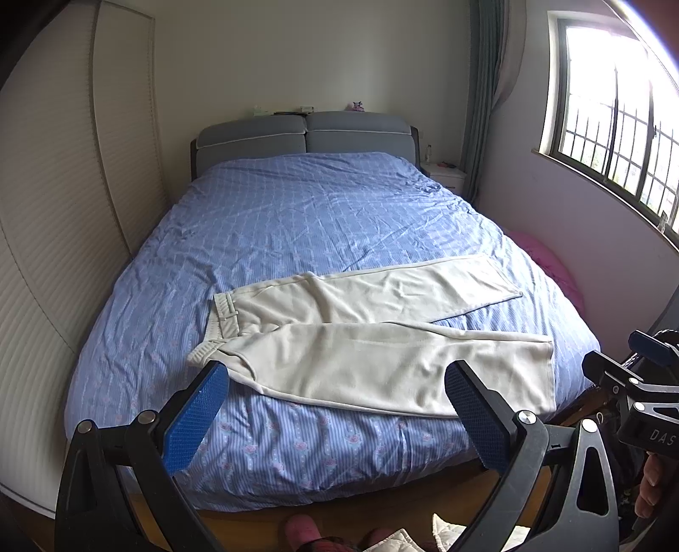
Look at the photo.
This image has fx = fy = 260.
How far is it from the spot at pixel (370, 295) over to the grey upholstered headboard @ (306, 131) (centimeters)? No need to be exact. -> Looks like 170 cm.
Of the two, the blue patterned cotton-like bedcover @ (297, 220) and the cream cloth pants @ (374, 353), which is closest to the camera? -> That would be the cream cloth pants.
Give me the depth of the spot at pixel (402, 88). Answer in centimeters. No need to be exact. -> Approximately 181 cm.
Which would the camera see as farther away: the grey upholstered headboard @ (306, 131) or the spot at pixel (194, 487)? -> The grey upholstered headboard @ (306, 131) is deeper.
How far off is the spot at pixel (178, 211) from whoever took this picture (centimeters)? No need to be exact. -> The spot at pixel (178, 211) sits about 122 cm away.
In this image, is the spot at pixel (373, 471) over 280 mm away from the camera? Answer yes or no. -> yes
